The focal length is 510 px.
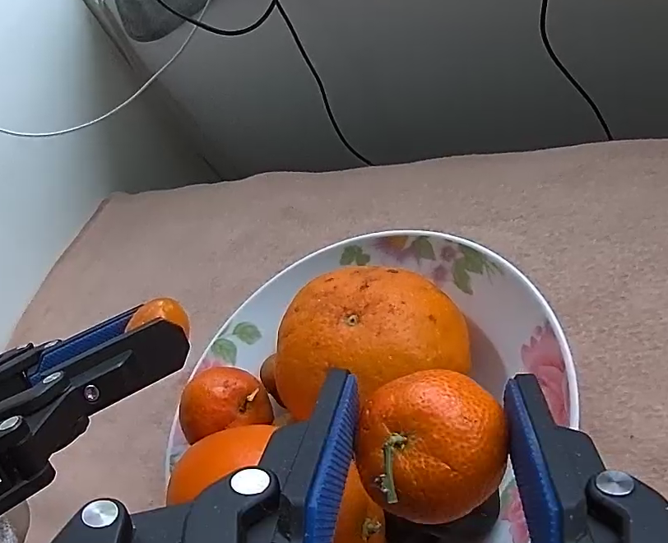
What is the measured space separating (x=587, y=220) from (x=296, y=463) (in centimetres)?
18.7

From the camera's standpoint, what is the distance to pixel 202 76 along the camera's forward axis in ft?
1.74

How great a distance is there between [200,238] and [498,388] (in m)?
0.27

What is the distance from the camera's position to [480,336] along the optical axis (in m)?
0.19

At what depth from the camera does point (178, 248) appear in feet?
1.28

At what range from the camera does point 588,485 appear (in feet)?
0.24

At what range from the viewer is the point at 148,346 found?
16.2 cm

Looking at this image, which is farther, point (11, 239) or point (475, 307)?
point (11, 239)

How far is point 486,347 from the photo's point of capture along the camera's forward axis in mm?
185

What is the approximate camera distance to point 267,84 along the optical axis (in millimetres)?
492

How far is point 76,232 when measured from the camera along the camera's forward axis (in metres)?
0.54

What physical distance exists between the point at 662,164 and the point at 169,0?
1.560 feet

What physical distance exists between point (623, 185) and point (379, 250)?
123 mm

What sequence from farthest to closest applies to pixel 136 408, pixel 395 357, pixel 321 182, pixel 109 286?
pixel 109 286, pixel 321 182, pixel 136 408, pixel 395 357

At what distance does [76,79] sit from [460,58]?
0.44 meters

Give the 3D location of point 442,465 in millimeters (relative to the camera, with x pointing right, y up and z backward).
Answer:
(21, -40, -97)

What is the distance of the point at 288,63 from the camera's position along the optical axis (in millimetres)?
455

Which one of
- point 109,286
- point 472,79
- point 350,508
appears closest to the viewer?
point 350,508

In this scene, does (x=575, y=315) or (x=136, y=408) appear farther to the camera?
(x=136, y=408)

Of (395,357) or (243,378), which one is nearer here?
(395,357)

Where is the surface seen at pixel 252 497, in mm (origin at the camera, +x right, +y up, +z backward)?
(-15, -37, -78)

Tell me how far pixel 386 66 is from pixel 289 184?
142 millimetres

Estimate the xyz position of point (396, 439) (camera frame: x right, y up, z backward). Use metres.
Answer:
(0.012, -0.035, -0.102)
